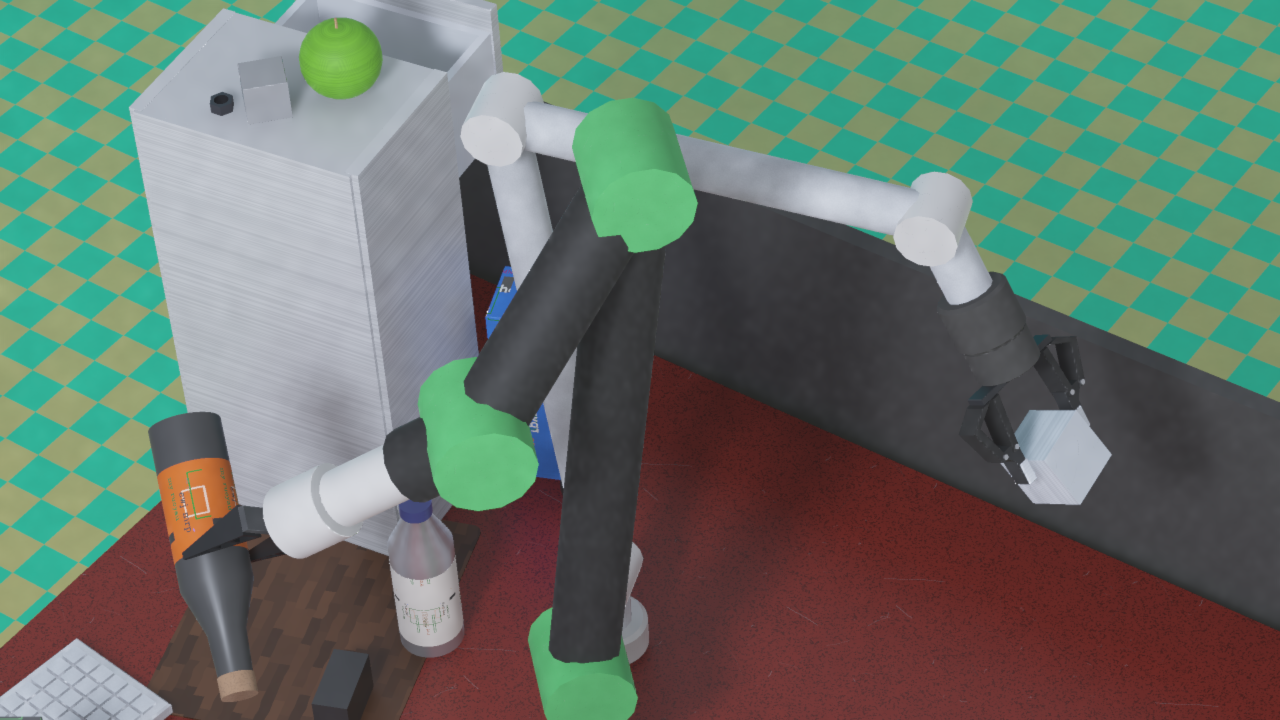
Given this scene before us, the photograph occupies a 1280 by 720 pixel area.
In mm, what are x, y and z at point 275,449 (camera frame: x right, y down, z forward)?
(-344, 85, 3293)

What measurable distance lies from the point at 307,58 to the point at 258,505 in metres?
0.529

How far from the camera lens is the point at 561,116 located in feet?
9.202

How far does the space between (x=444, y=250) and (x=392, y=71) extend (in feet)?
0.610

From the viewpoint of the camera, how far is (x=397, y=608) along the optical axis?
125.95 inches

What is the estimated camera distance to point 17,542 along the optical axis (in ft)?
14.630

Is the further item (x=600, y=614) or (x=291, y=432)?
(x=291, y=432)

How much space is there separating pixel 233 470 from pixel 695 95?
1840 mm

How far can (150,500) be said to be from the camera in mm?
4503

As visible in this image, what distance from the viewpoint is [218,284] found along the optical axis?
317.1 cm

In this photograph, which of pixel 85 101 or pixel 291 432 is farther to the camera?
pixel 85 101

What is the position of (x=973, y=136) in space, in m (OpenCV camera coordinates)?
(0.474, -0.318, 4.958)

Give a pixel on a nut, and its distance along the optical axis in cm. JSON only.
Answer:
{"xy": [221, 103], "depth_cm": 307.1}

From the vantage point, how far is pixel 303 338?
3163 millimetres

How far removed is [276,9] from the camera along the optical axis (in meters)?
5.260

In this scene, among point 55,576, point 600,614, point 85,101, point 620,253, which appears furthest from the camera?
point 85,101

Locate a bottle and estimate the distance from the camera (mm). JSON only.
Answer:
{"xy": [188, 518], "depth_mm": 2783}

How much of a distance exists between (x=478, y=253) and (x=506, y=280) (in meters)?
0.324

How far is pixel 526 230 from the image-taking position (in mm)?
2872
